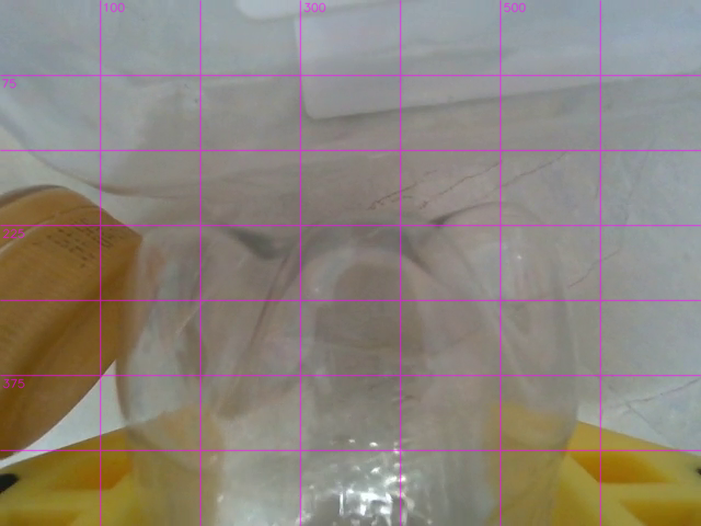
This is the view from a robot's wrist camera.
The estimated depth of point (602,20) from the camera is 3.5in.
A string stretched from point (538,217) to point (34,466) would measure 4.1in.
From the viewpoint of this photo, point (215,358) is 3.3in away.
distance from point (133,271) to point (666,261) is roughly 4.5in
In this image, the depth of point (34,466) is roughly 2.6in.
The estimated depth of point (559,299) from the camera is 3.8in.
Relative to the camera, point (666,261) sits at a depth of 3.8in.
